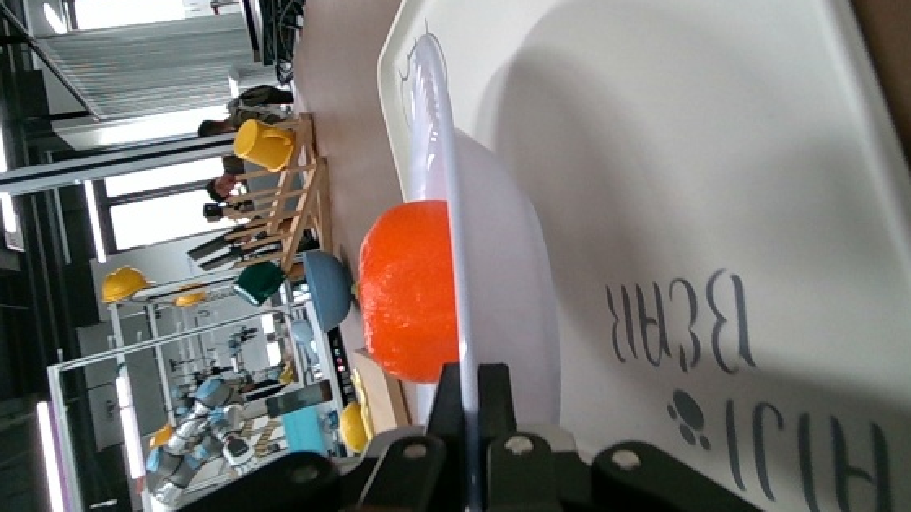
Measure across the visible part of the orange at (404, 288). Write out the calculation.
Physical size ~ 6.0 cm
Edges: (399, 205), (411, 380)
Apparent size = sqrt((411 - 399)**2 + (380 - 205)**2) = 175 px
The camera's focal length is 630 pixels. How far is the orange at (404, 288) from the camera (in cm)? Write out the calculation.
Distance from the camera = focal length * physical size / apparent size = 630 * 6.0 / 175 = 21.6 cm
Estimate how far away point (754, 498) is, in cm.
18.5
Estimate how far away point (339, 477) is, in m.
0.115
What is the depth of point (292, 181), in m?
1.109
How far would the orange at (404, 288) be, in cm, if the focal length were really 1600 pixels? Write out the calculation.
Distance from the camera = focal length * physical size / apparent size = 1600 * 6.0 / 175 = 54.9 cm
